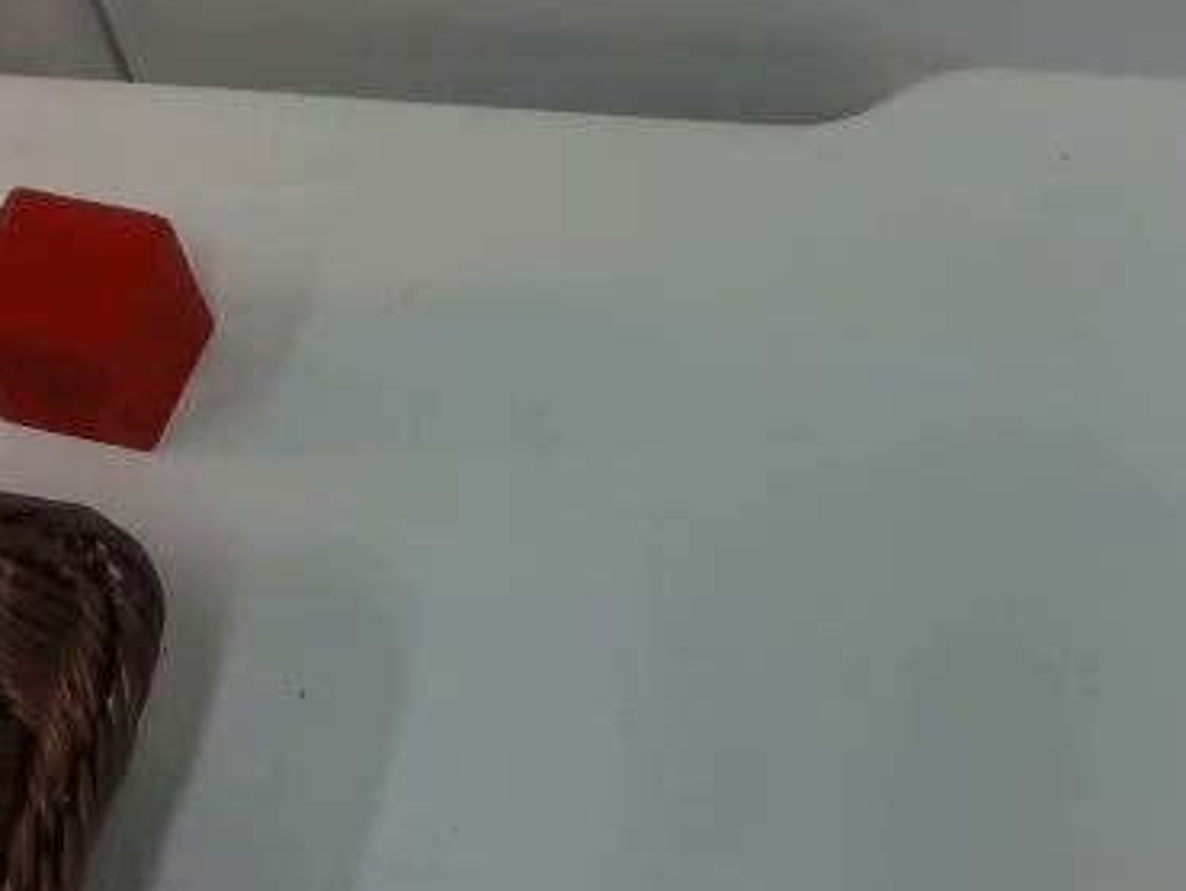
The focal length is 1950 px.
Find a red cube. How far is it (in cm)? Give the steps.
Location: (78, 315)
Opposite edges: (28, 424), (135, 209)
Span in the image = √((135 - 28)² + (424 - 209)²) = 240 px
Actual span ≈ 7.1 cm
Distance from the camera = focal length · actual span / span in the image = 1950 · 7.1 / 240 = 57.7 cm
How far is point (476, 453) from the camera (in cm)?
56.6
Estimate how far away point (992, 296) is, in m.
0.586
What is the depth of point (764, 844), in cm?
50.0
